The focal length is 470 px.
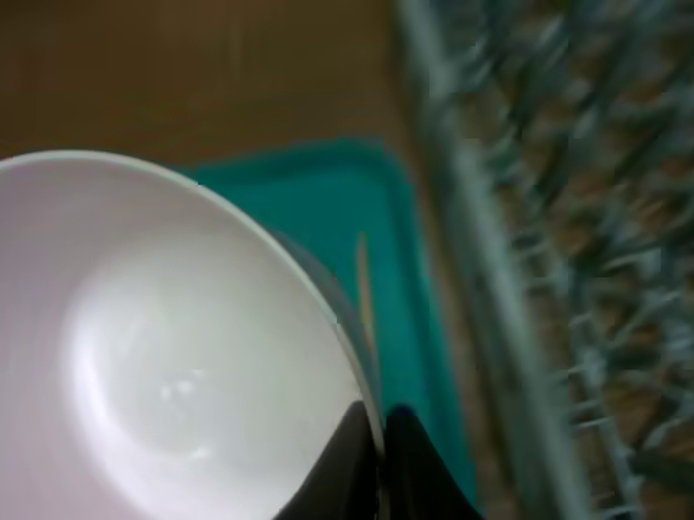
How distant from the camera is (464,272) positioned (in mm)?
270

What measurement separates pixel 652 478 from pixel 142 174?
10.65 inches

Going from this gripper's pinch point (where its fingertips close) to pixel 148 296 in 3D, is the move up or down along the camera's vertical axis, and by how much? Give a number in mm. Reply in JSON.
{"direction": "up", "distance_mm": 24}

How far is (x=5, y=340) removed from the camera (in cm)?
13.6

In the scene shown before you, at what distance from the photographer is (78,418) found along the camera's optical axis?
0.15 m

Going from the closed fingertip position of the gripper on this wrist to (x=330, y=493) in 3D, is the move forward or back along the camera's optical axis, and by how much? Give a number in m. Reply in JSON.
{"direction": "back", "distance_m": 0.034}

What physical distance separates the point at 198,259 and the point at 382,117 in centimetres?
21.1

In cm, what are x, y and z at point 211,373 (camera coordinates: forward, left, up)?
(13.9, 3.9, -3.3)

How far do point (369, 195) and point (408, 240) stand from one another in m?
0.04

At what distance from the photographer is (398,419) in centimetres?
8.4

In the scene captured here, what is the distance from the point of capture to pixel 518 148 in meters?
0.28

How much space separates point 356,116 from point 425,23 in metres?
0.10

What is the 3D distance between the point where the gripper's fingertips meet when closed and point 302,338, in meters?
0.04

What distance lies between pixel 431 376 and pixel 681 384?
5.22 inches

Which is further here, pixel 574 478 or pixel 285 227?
pixel 285 227

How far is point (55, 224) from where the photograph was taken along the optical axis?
126mm

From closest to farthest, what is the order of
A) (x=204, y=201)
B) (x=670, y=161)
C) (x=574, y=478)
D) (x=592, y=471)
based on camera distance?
(x=204, y=201) → (x=574, y=478) → (x=592, y=471) → (x=670, y=161)

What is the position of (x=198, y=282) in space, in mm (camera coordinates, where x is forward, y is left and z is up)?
(133, 41, -6)

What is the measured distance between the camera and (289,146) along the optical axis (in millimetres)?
313

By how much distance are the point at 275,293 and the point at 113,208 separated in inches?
1.87

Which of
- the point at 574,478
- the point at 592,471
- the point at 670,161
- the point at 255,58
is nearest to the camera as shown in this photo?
the point at 574,478

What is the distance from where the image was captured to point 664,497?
22.7cm

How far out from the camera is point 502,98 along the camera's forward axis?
29.1 cm

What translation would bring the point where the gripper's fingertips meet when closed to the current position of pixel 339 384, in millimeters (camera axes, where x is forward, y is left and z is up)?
(31, 8, 1)

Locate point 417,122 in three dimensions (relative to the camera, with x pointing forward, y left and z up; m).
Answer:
(0.303, -0.046, 0.090)

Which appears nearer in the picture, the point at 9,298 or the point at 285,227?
the point at 9,298

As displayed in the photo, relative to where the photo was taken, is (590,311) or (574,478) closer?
(574,478)
